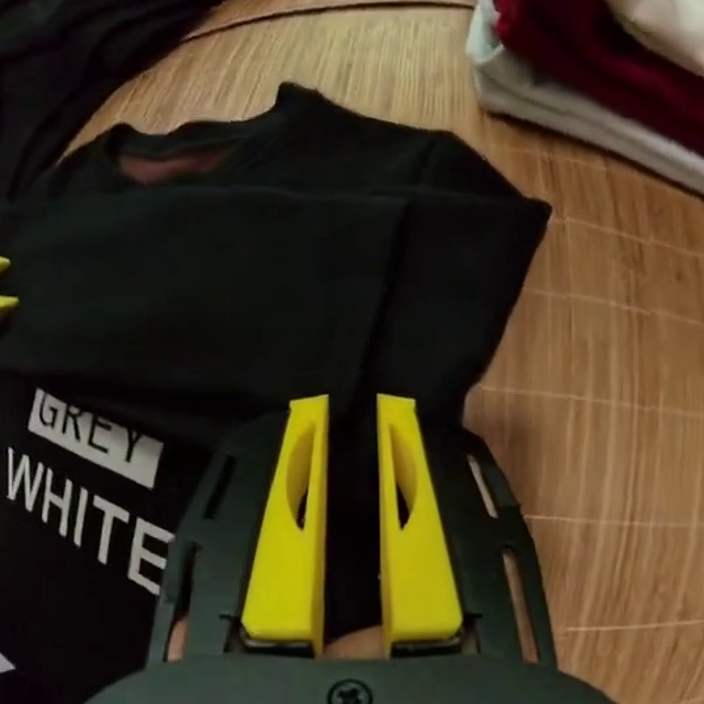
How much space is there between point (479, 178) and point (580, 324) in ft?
0.347

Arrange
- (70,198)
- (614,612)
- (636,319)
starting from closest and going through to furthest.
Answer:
(614,612), (636,319), (70,198)

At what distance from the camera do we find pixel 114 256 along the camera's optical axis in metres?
0.234

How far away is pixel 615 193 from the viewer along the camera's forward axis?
209mm

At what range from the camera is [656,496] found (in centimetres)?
15.7

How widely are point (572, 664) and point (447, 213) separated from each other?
0.901 feet

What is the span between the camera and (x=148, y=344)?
0.670 feet

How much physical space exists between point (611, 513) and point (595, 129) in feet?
0.820

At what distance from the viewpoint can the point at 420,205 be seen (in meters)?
0.200

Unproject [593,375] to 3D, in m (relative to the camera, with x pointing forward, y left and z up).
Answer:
(0.182, -0.138, -0.008)

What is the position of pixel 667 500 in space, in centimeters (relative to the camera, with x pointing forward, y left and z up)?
(15.4, -18.9, -7.8)

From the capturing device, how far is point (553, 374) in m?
0.186

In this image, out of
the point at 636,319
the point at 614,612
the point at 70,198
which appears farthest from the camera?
the point at 70,198

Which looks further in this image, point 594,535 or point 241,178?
point 241,178

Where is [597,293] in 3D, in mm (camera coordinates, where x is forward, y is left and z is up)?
(194, -148, 42)

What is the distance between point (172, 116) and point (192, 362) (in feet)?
0.916

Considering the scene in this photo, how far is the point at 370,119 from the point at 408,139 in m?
0.036

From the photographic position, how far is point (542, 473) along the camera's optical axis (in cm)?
17.3

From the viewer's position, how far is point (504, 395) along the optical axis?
188 millimetres

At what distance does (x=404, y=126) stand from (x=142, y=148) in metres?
0.233

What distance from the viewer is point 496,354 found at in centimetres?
19.4

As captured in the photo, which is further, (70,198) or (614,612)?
(70,198)

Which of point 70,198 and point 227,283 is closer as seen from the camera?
point 227,283
